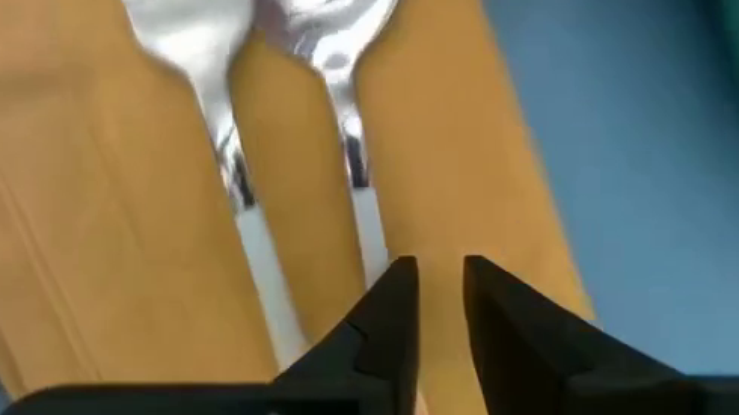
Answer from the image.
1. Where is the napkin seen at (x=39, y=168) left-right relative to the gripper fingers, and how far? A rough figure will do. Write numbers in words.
left eight centimetres
